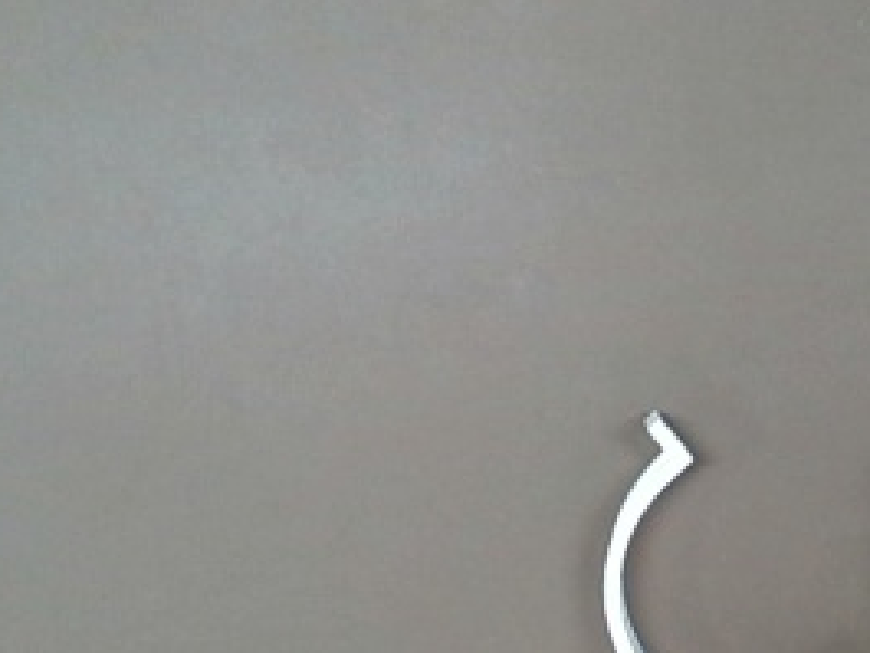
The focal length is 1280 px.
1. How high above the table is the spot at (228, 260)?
0.0 inches.
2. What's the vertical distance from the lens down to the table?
23.9 inches.
